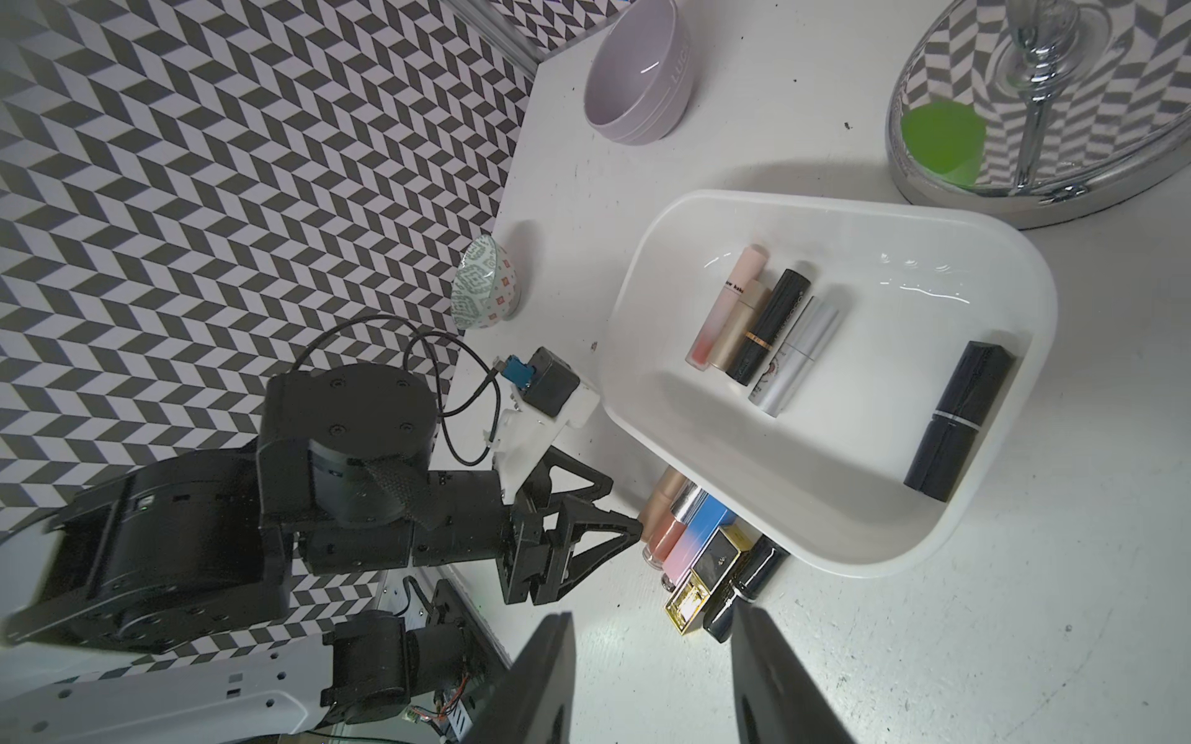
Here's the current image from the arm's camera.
What distance is the white storage box from the camera at, in centimetres? Roughly is fine.
Somewhere near 25 centimetres.
Along its longest axis, how long is the white storage box, in centimetres? Roughly is fine.
Probably 24 centimetres.
